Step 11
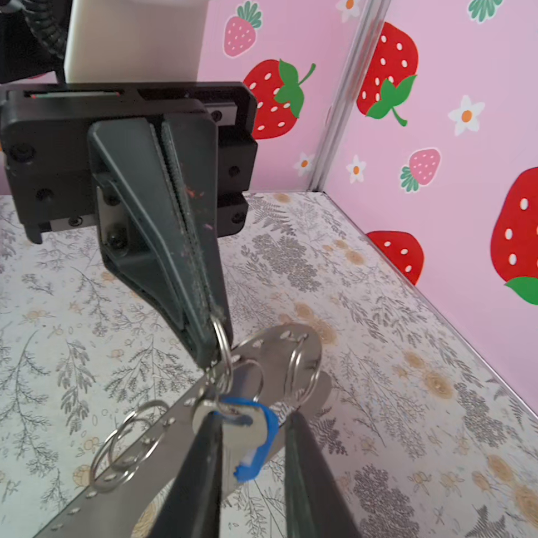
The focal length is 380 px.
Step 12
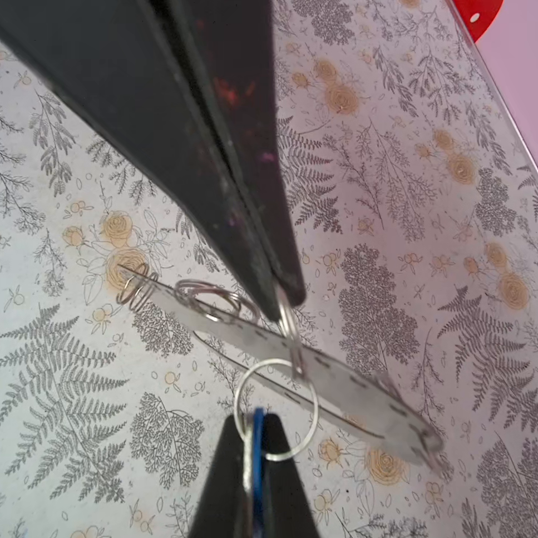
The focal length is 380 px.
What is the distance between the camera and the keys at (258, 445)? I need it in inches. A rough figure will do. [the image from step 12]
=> 3
